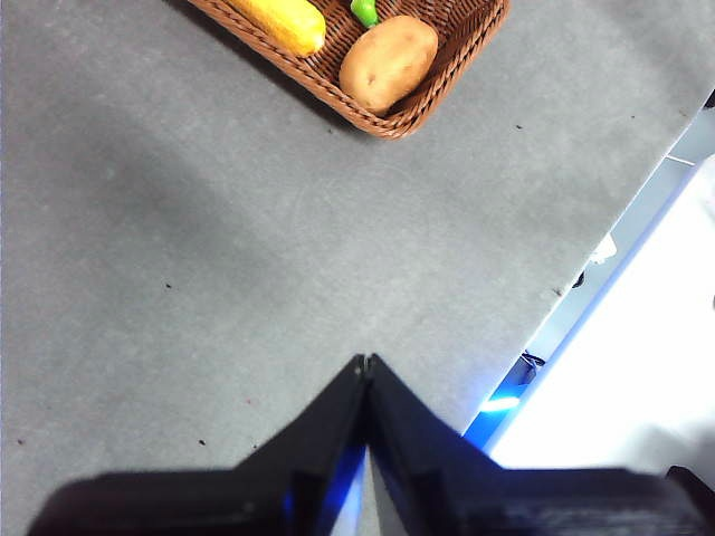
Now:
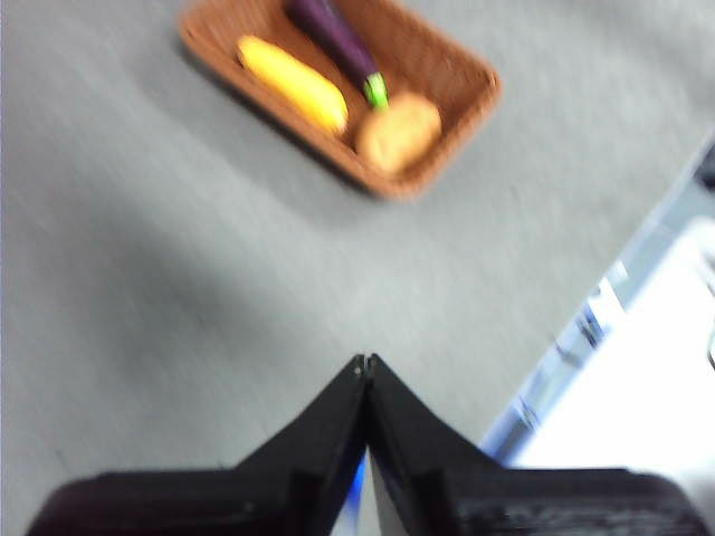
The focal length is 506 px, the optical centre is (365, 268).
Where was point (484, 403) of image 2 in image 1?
[484, 364]
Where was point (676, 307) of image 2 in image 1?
[685, 250]
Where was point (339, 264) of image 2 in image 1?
[323, 214]
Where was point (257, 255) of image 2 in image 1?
[230, 206]
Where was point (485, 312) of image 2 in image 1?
[485, 264]
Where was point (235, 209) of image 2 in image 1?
[200, 152]
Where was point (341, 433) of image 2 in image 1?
on the gripper
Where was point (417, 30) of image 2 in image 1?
out of view
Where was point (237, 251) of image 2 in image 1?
[206, 203]
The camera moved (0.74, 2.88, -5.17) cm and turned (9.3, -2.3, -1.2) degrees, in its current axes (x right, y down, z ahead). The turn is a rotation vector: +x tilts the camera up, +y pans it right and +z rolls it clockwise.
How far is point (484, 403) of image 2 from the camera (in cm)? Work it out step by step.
Match in image 1: (484, 364)
Lens distortion: small
With the camera's turn undone = (484, 364) rotated by (-9.3, 2.3, 1.2) degrees = (509, 457)
Disparity in y = 457 - 403 = 54 px
Pixels from centre = 457 - 268 = 189 px
Depth = (focal length * move down - pixels from centre * move ahead) / disparity = (506 * 2.88 - 189 * (-5.17)) / 54 = (1457.28 - (-977.13)) / 54 = 2434.41 / 54 = 45.1 cm
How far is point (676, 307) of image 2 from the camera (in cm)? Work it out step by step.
Match in image 1: (685, 250)
Lens distortion: small
With the camera's turn undone = (685, 250) rotated by (-9.3, 2.3, 1.2) degrees = (717, 340)
Disparity in x = 717 - 676 = 41 px
Pixels from centre = 717 - 365 = 352 px
Depth = (focal length * move right - pixels from centre * move ahead) / disparity = (506 * 0.74 - 352 * (-5.17)) / 41 = (374.44 - (-1819.84)) / 41 = 2194.28 / 41 = 53.5 cm
